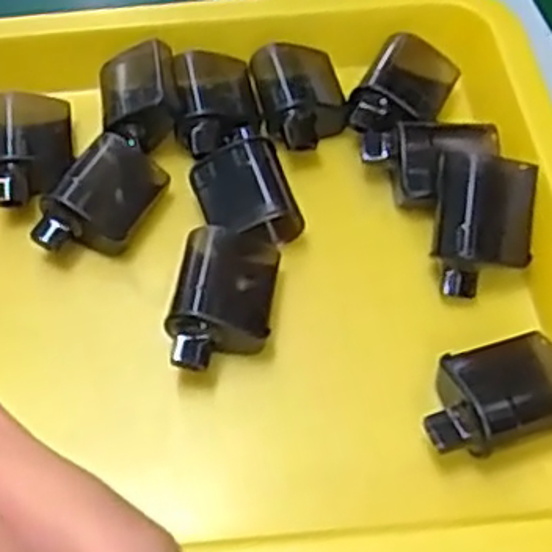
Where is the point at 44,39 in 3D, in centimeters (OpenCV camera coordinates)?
(-10.6, -10.9, 40.9)

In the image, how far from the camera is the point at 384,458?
336mm

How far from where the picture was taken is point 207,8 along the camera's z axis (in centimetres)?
41.5

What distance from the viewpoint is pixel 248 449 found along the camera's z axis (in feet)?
1.111

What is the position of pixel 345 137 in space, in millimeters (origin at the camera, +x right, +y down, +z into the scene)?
(31, -63, 411)

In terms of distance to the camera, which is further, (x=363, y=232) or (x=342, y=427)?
(x=363, y=232)

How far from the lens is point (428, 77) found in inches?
16.97

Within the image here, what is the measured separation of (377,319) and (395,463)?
5.7cm

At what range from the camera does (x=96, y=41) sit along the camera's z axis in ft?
1.349

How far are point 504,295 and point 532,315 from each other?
1.3 centimetres

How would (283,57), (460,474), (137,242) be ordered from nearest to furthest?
(460,474) → (137,242) → (283,57)

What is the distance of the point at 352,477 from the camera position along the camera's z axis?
1.095ft

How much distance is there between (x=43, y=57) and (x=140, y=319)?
141 millimetres

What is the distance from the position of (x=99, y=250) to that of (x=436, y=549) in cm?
17.7

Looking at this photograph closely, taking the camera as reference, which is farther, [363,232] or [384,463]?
[363,232]

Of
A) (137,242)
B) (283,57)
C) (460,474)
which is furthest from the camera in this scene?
(283,57)

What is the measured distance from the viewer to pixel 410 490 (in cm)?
33.1

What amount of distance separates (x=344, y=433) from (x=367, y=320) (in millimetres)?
47

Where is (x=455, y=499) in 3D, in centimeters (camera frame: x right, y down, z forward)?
(6.2, 7.8, 32.9)

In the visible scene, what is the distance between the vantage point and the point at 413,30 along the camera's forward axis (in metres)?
0.419

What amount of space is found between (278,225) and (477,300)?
0.275 feet

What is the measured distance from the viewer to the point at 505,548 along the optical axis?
287 millimetres

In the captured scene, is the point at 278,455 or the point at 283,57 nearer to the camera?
the point at 278,455
